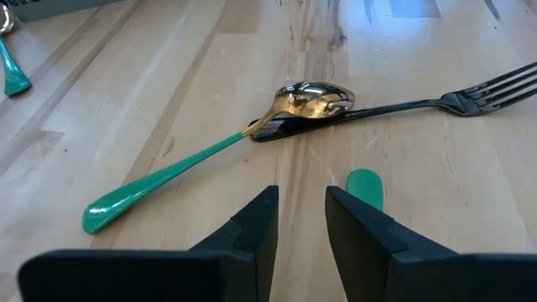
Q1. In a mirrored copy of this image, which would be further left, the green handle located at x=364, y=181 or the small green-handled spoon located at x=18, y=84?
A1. the green handle

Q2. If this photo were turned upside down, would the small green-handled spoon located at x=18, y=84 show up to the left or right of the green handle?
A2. right

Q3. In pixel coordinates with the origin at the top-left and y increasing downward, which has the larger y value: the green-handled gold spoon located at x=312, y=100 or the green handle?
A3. the green handle

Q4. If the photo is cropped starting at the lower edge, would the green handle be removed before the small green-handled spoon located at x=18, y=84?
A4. yes

